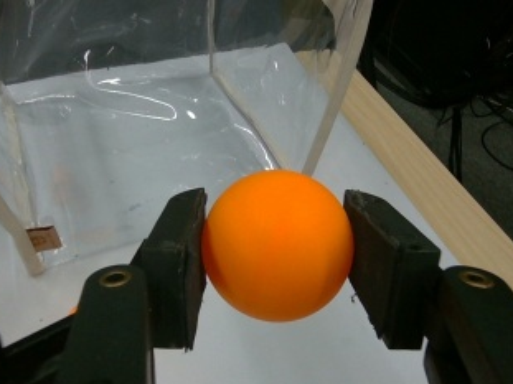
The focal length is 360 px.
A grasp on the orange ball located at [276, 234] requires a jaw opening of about 39 mm.
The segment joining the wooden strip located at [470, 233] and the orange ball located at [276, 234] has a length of 376 mm.
